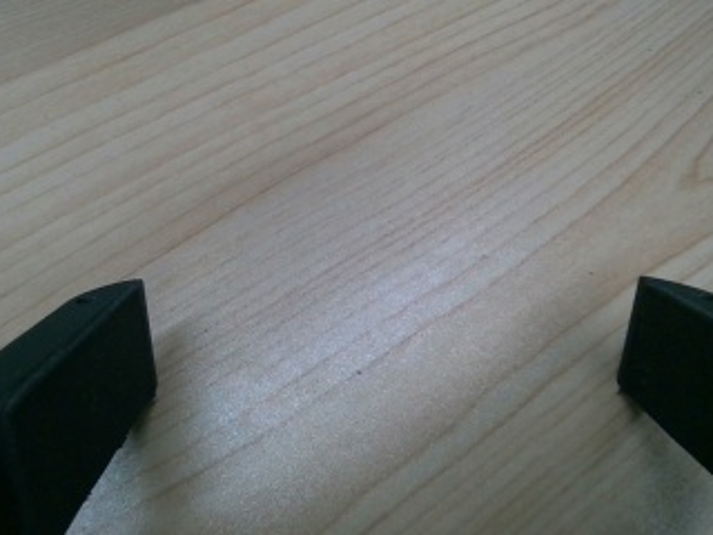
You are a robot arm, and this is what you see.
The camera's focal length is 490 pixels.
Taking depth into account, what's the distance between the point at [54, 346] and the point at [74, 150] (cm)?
9.7
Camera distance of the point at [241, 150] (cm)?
14.1
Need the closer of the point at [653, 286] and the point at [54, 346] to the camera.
point at [54, 346]
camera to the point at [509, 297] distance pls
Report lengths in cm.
12.3
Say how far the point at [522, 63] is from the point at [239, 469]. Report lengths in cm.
14.9
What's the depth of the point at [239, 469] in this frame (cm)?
10.2
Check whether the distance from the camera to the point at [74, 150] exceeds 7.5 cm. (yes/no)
Yes.
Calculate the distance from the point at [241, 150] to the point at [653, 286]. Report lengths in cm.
10.8
